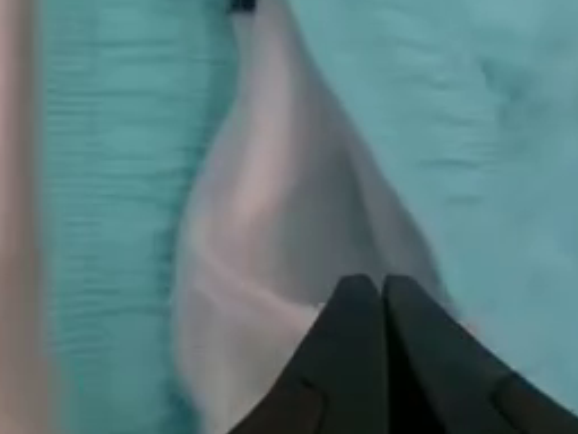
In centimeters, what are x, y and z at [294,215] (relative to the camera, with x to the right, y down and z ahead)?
(0.1, 0.0, 18.8)

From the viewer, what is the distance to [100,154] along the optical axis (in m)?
0.163

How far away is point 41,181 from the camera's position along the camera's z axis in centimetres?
15.8

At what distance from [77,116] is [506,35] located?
135mm

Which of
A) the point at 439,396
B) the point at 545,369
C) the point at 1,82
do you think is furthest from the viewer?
the point at 545,369

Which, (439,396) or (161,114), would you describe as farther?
(161,114)

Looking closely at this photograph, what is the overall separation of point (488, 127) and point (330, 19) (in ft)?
0.207

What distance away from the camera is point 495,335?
21.4cm

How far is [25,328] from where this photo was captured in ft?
0.522

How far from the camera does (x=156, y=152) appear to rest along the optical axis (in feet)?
0.561

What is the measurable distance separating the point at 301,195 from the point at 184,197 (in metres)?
0.031

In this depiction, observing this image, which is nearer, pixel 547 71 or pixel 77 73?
pixel 77 73

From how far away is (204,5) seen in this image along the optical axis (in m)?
0.177

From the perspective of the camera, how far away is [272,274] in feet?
0.604

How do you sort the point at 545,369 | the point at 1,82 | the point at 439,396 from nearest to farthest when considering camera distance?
the point at 439,396 < the point at 1,82 < the point at 545,369

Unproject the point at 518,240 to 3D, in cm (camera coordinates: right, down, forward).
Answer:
(7.0, 0.7, 22.5)

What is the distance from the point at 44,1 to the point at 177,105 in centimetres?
3.7

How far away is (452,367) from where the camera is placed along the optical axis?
76 mm

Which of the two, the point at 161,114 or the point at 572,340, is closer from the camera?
the point at 161,114

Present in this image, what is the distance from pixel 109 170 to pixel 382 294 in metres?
0.086

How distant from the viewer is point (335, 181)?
19.5cm

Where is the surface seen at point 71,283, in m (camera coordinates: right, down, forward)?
(-0.047, 0.014, 0.161)

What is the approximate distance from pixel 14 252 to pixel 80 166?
0.023 meters
